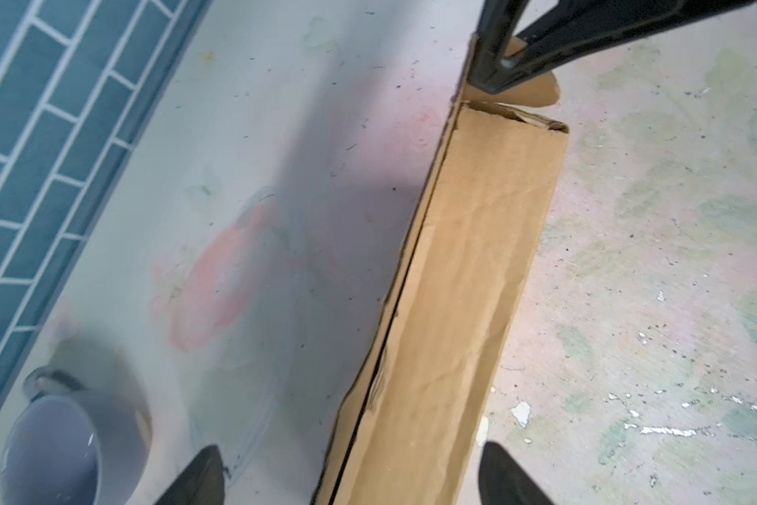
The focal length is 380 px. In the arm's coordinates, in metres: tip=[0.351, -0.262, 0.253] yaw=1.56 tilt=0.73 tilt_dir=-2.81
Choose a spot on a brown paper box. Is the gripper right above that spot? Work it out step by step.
Brown paper box: at (413, 403)
Where the gripper would land: (400, 392)
Error right in the image ≈ 0.005 m
Error up in the image ≈ -0.004 m
Image right, in the arm's axes = (cos(yaw), sin(yaw)) = (cos(1.56), sin(1.56)) = (0.011, 1.000)
Image up, in the arm's axes = (-sin(yaw), cos(yaw)) = (-1.000, 0.011)
Move = error right × image right + error up × image up = 0.005 × (0.011, 1.000) + (-0.004) × (-1.000, 0.011) = (0.004, 0.005) m
Goal = tip + move = (0.351, -0.262) + (0.004, 0.005) = (0.355, -0.257) m
Distance to move = √(0.004² + 0.005²) = 0.006 m
Lined up (within 0.02 m)? 0.006 < 0.02, so yes
